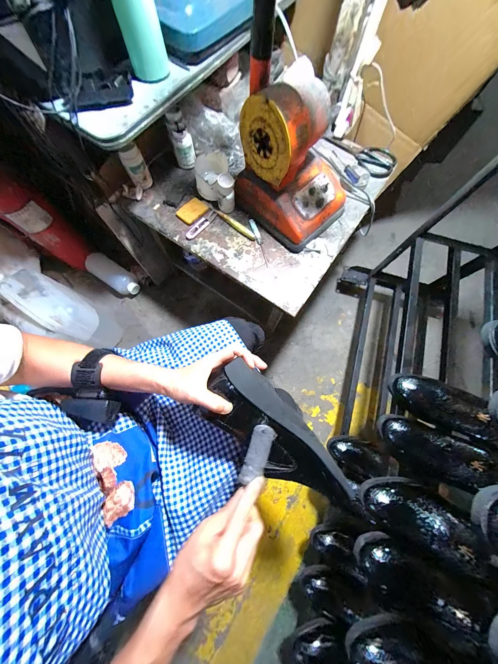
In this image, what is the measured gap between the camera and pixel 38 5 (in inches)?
11.47

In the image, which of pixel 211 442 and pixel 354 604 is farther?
pixel 354 604

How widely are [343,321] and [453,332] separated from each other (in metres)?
0.424

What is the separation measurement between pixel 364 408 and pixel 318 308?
1.384 ft

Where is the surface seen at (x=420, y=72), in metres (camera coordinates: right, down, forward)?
(0.409, -0.620, 0.527)

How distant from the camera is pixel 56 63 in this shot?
1.157 ft

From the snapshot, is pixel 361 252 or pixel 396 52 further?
pixel 361 252

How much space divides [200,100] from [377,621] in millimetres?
1148

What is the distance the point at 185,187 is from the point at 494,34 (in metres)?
0.702

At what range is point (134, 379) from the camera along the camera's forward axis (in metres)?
0.303

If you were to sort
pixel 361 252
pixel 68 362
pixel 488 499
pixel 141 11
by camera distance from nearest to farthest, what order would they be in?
pixel 488 499
pixel 68 362
pixel 141 11
pixel 361 252

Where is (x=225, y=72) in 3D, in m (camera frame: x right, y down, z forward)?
(-0.052, -0.584, 0.495)

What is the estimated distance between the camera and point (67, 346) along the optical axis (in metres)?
0.307

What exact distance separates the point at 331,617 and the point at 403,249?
100.5 cm

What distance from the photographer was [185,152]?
0.560 meters

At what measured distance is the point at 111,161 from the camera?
0.504 m

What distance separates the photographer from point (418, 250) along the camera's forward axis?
1.952ft

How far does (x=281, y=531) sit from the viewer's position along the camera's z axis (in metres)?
0.726

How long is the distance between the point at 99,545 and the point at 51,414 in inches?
5.99

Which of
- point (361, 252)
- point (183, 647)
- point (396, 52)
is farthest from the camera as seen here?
point (361, 252)

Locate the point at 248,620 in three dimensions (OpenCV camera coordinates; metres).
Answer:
(-0.001, 0.867, 0.663)

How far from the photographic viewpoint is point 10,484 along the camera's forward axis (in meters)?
0.170

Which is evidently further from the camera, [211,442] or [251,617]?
[251,617]
